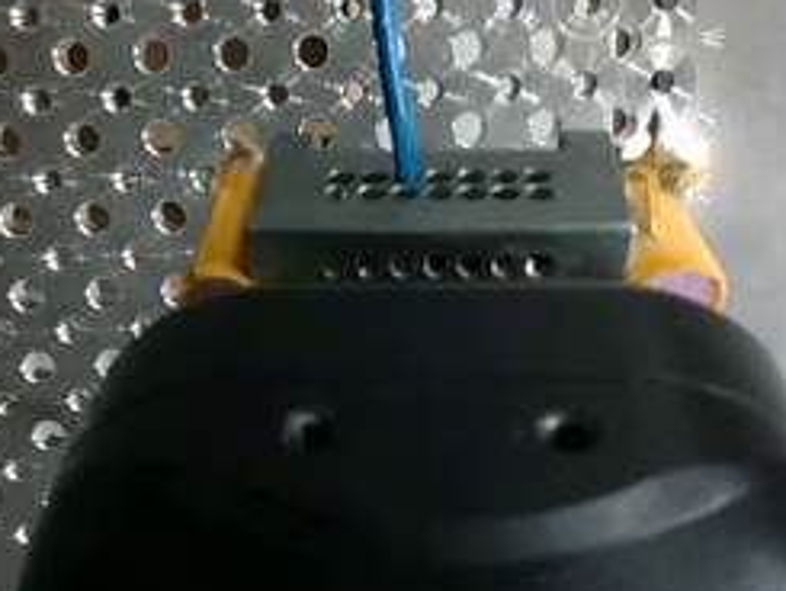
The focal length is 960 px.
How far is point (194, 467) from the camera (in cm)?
7.5
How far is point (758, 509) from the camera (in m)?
0.075
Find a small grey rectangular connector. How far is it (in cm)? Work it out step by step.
Pixel: (511, 216)
Opposite edges: (254, 209), (626, 205)
Apparent size = √((626 - 254)² + (209 - 205)²) = 372 px
Actual size ≈ 4.7 cm
Distance from the camera = focal length · actual size / apparent size = 960 · 4.7 / 372 = 12.1 cm
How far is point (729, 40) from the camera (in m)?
0.252
